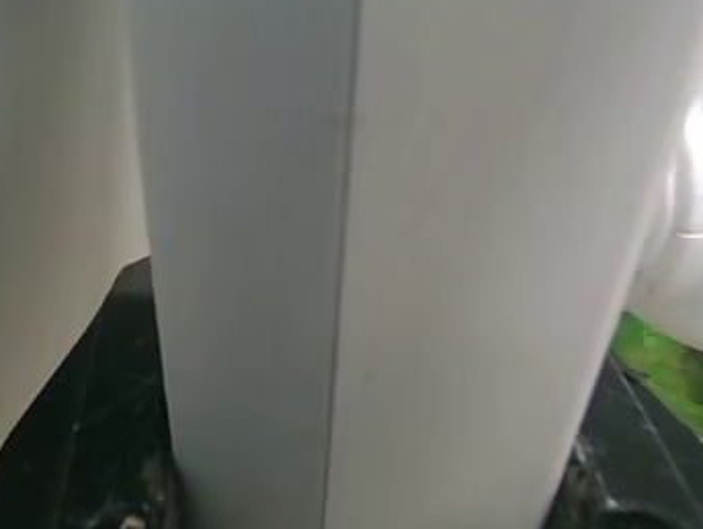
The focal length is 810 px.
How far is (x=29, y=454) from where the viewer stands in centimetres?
6.1

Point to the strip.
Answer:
(415, 124)

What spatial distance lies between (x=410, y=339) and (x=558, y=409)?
14 millimetres

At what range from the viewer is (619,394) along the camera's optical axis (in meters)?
0.069

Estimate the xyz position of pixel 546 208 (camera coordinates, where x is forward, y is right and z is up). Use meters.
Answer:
(0.052, 0.012, 0.004)

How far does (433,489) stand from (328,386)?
12 millimetres

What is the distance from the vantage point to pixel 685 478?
6.4 cm

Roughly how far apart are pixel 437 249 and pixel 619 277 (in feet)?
0.046

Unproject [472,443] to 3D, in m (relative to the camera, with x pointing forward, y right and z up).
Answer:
(0.058, 0.008, -0.012)

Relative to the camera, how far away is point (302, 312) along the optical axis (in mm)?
51

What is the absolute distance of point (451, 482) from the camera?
6.0 cm

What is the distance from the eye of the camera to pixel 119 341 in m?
0.070

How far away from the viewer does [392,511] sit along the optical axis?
0.196ft

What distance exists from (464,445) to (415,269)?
1.5 centimetres

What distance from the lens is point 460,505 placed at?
0.061 m
